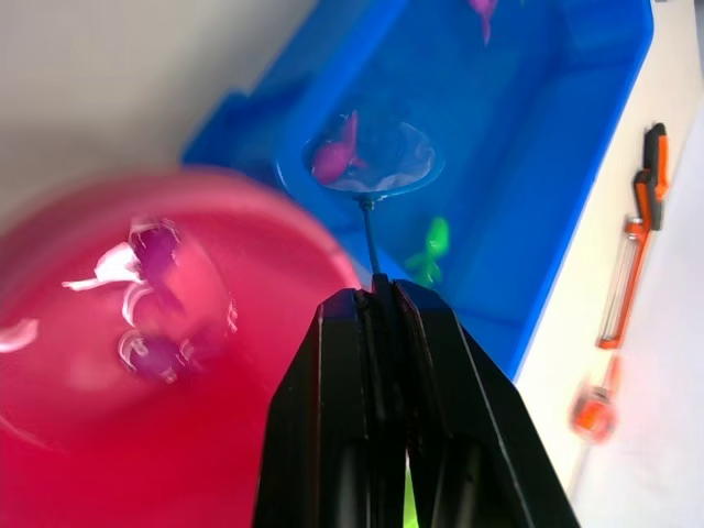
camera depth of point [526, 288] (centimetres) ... 24.0
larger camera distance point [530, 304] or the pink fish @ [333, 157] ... point [530, 304]
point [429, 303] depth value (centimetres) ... 7.6
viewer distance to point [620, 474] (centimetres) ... 50.3
